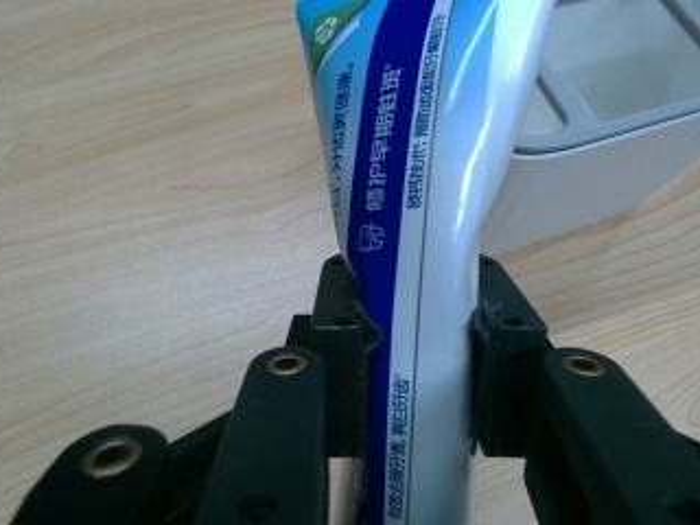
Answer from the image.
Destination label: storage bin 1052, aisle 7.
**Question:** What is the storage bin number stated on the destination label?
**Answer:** The storage bin number is 1052.

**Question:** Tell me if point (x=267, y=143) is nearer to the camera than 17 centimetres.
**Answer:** no

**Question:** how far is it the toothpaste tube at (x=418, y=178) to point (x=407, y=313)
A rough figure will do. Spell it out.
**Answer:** two centimetres

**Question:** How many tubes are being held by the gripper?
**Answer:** The gripper is holding one tube.

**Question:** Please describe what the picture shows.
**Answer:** A black gripper holds a blue and white tube with Chinese text above a light wooden surface, with a pale container in the background.

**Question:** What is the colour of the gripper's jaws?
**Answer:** Black

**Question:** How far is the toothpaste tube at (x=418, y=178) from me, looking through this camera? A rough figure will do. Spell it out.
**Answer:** eight centimetres

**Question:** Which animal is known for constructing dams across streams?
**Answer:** The beaver is known for constructing dams across streams.

